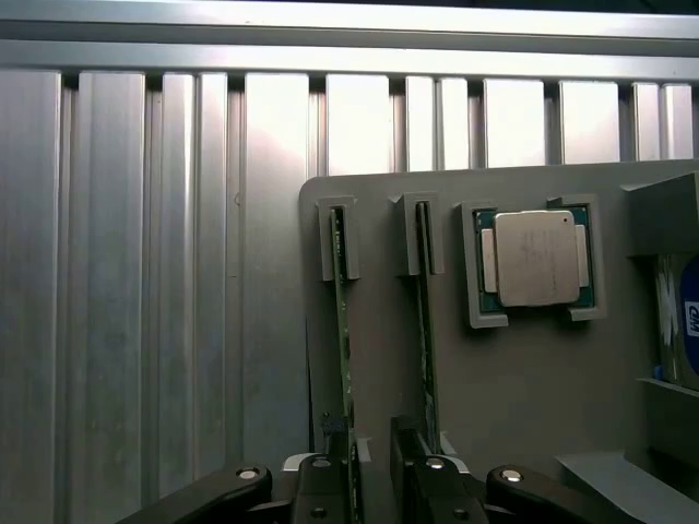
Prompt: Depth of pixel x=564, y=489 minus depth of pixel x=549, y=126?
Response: Just about -5.0 inches.

